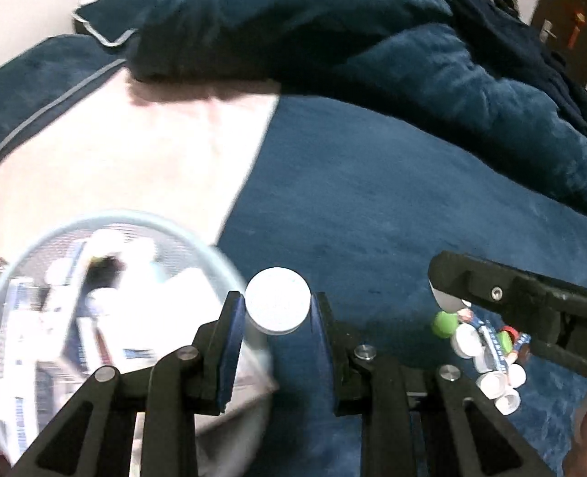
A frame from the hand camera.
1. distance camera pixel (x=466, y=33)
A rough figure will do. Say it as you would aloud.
four hundred fourteen millimetres
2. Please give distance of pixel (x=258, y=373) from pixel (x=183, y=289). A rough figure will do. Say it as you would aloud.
seventy-five millimetres
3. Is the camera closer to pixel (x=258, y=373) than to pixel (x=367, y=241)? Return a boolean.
true
